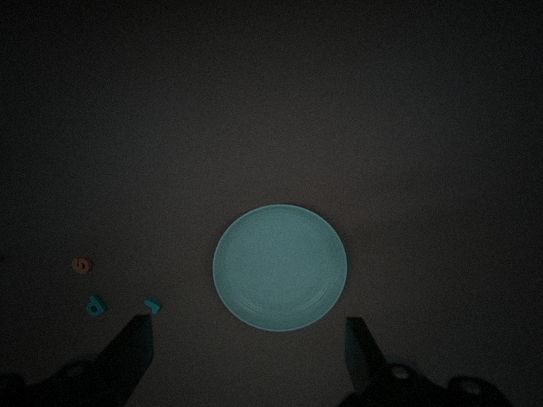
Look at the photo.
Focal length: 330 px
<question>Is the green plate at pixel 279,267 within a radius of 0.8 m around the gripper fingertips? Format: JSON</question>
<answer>{"answer": true}</answer>
